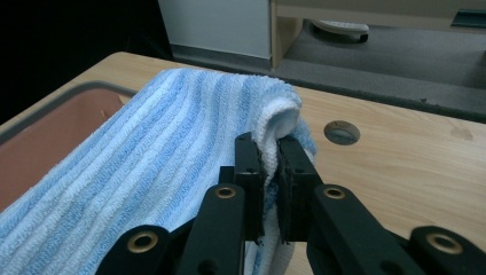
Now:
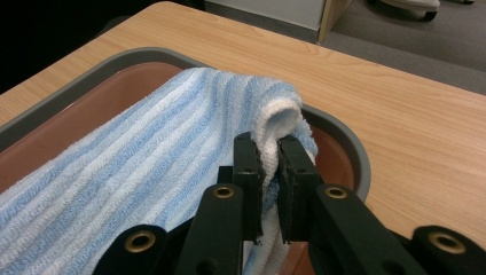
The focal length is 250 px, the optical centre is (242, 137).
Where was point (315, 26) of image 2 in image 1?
[267, 56]
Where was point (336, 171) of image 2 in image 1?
hidden
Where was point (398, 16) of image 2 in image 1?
[339, 40]
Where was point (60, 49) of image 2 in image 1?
hidden
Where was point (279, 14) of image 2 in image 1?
[236, 49]
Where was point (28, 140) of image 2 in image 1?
[24, 132]
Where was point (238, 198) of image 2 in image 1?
on the gripper
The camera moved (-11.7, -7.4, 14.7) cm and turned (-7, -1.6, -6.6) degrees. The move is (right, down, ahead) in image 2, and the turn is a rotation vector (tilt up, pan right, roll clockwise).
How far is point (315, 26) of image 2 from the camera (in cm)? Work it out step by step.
In image 1: (267, 56)
Lens distortion: small
Corrected for the turn = (267, 56) rotated by (7, 1.6, 6.6) degrees = (287, 24)
Parallax in x = 287 - 315 = -28 px
Pixels from centre = 287 - 242 = 45 px
Depth = (focal length * move right - pixels from centre * move ahead) / parallax = (250 * (-11.7) - 45 * 14.7) / (-28) = (-2925 - 661.5) / (-28) = -3586.5 / (-28) = 128.1 cm
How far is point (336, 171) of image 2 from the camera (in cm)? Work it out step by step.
In image 1: hidden, so can't triangulate
Depth ~ 14.5 cm
